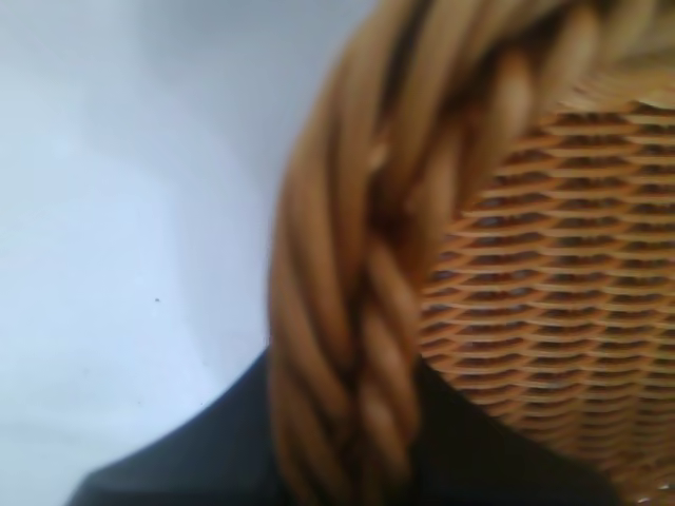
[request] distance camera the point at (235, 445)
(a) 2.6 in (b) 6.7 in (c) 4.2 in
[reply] (a)
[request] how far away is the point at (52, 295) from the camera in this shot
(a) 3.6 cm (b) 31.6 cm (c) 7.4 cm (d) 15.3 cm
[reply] (d)
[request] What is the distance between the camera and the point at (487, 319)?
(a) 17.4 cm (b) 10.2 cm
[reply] (a)
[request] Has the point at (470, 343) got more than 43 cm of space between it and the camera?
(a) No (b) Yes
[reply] (a)
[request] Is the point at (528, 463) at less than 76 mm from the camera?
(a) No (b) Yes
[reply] (b)
